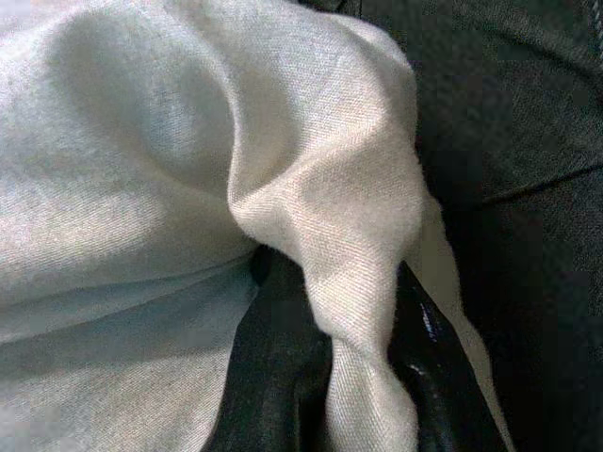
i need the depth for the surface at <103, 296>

7.3 centimeters

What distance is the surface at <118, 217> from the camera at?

6.2 centimeters

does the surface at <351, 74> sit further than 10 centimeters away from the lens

no

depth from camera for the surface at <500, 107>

17.1 centimeters

